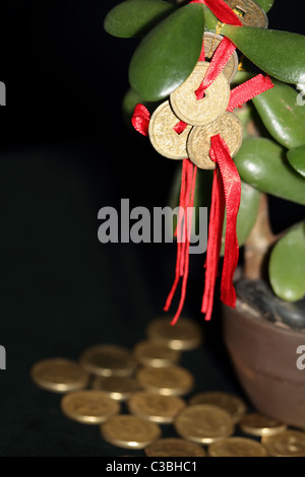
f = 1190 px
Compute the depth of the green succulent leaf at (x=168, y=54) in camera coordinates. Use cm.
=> Approximately 43.8 cm
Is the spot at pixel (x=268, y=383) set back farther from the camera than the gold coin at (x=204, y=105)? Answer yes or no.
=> Yes
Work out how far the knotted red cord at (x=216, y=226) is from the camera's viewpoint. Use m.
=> Approximately 0.498 m
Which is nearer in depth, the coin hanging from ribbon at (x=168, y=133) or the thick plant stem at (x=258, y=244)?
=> The coin hanging from ribbon
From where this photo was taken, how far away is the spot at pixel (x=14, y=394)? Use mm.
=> Approximately 574 mm
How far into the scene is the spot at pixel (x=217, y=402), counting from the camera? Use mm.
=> Approximately 574 mm
